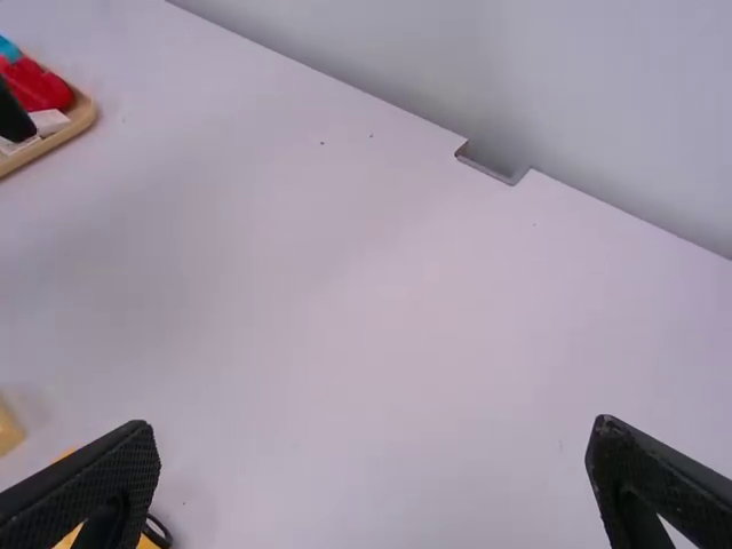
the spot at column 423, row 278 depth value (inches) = 13.5
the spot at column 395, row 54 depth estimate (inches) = 17.7
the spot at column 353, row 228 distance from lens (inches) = 14.7
